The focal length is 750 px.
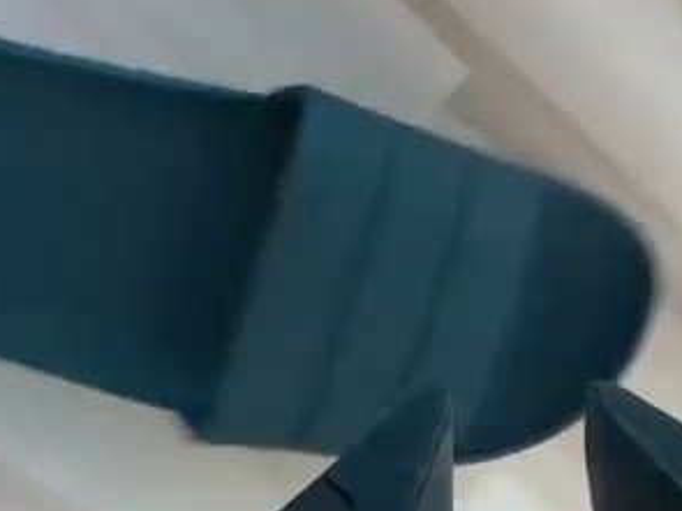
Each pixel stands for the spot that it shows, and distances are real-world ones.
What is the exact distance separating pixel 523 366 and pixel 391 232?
6.3cm

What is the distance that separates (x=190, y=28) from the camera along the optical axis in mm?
229

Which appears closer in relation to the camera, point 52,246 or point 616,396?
point 616,396

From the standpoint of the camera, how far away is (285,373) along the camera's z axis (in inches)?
9.04

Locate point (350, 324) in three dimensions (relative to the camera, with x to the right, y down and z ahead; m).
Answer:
(0.003, 0.021, 0.230)

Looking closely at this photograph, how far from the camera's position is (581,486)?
0.253m

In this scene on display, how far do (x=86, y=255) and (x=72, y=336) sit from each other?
0.024m

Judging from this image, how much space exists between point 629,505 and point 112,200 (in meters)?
0.180

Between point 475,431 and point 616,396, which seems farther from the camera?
point 475,431

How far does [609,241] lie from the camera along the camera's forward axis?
24.2 centimetres

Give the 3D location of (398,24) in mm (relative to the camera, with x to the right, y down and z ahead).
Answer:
(18, -70, 233)

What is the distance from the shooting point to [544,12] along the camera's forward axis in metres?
0.237

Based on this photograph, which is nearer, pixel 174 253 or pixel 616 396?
pixel 616 396

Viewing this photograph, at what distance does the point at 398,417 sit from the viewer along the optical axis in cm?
9.0

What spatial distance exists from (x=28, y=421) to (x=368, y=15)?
156 mm

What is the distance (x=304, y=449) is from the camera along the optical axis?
23.3cm

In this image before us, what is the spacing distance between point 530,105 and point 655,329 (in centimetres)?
8.9

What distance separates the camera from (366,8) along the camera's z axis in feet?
0.762

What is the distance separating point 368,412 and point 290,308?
0.040 metres

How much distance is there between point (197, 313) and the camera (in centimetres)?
23.1

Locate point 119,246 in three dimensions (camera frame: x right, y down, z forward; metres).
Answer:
(-0.062, -0.002, 0.229)
